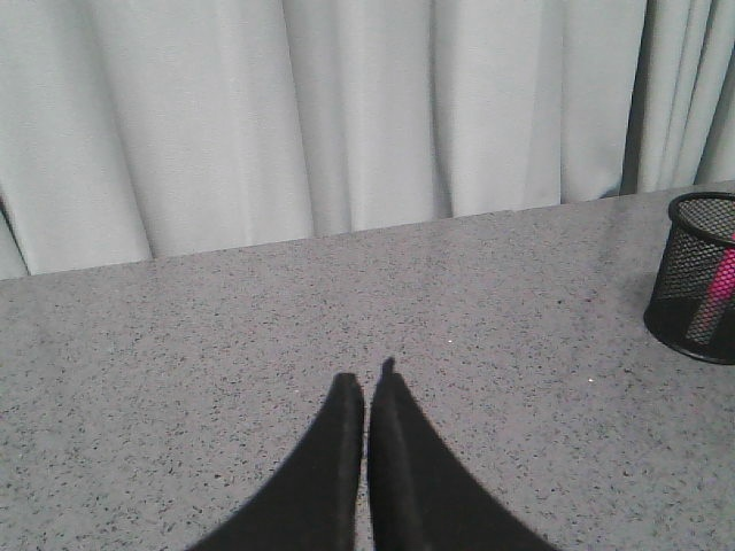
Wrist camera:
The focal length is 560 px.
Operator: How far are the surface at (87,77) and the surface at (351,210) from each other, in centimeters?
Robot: 26.3 cm
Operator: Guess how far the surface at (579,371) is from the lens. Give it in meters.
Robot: 0.397 m
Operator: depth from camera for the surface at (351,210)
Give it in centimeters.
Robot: 58.7 cm
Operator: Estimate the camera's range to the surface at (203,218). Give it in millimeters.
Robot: 556 mm
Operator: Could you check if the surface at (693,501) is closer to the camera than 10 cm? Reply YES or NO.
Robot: NO
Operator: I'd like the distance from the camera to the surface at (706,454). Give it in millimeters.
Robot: 333 mm
